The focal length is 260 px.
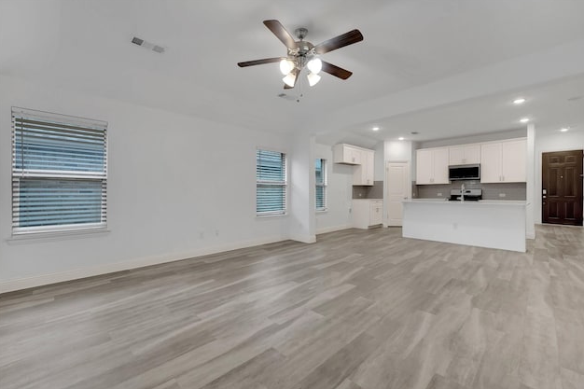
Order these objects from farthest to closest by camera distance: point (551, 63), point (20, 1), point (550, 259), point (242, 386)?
point (550, 259) → point (551, 63) → point (20, 1) → point (242, 386)

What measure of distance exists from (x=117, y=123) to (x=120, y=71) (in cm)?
82

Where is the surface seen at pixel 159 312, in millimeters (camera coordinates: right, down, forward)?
(-1332, 1188, 2585)

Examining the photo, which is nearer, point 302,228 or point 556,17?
point 556,17

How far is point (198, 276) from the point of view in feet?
11.9

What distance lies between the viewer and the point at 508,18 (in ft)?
8.11

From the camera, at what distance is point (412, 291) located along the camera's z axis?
3068 mm

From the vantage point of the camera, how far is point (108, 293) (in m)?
3.06

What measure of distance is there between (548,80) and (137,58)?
498cm

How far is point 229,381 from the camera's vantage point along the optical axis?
5.43ft

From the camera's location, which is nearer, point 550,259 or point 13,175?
point 13,175

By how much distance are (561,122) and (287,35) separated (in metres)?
7.78

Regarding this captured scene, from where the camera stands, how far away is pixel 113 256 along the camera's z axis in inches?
150

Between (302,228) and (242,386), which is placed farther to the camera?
(302,228)

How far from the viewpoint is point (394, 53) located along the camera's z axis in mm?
3112

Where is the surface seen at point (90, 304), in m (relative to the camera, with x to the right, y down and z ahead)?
(-2.17, 1.18, 2.78)

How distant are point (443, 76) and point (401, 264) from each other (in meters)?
2.92

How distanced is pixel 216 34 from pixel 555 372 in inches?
157

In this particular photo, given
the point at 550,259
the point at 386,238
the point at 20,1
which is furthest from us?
the point at 386,238

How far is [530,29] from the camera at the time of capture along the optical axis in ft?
8.66

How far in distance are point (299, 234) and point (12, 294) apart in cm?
466

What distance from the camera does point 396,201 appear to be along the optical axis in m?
8.49

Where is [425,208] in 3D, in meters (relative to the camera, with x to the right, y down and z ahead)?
(3.25, 0.34, 6.19)
